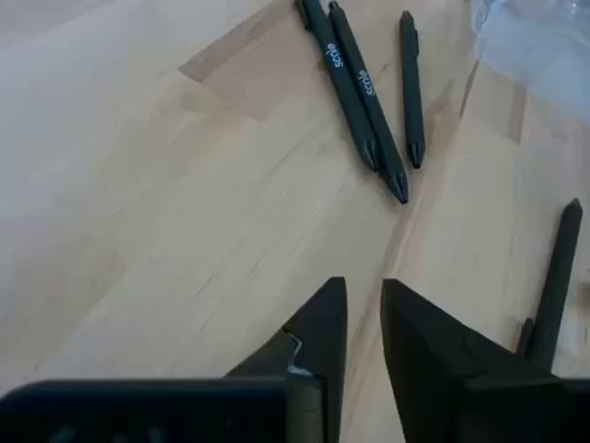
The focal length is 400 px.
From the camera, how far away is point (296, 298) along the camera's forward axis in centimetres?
13.9

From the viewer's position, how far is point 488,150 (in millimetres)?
230

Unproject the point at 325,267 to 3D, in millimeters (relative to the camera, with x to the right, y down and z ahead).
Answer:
(12, 17, 150)

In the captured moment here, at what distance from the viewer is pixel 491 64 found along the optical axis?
29.4cm

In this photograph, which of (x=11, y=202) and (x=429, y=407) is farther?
(x=11, y=202)

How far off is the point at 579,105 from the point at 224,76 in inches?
11.93

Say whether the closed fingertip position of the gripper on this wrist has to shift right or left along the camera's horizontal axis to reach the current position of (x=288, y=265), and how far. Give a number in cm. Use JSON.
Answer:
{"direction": "left", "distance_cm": 2.1}

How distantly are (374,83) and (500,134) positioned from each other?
0.091 metres

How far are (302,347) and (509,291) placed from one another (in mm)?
146

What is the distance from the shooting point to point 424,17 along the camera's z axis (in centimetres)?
29.8

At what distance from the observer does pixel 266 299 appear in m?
0.135

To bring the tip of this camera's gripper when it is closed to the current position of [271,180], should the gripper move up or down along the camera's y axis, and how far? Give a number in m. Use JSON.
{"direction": "up", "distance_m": 0.037}

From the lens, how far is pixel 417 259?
16.7 centimetres

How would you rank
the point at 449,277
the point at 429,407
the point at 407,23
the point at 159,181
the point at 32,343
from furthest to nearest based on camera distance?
the point at 407,23 → the point at 449,277 → the point at 159,181 → the point at 32,343 → the point at 429,407

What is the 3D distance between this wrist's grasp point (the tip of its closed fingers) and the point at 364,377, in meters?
0.040

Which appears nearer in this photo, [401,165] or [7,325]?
[7,325]

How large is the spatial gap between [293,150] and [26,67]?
0.103 m

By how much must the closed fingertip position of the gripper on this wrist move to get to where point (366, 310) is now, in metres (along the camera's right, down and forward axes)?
(0.007, 0.013, 0.037)

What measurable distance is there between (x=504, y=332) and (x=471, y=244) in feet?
0.140

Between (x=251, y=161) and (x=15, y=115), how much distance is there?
0.081 meters

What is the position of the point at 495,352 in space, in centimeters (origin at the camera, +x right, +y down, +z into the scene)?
(3.3, 2.2, 6.2)

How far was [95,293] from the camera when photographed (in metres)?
0.120

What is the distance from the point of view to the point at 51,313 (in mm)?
114

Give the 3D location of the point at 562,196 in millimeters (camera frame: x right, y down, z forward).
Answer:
(165, -16, 231)

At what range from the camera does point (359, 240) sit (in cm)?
16.2

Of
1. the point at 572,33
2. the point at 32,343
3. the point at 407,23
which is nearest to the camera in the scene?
the point at 32,343
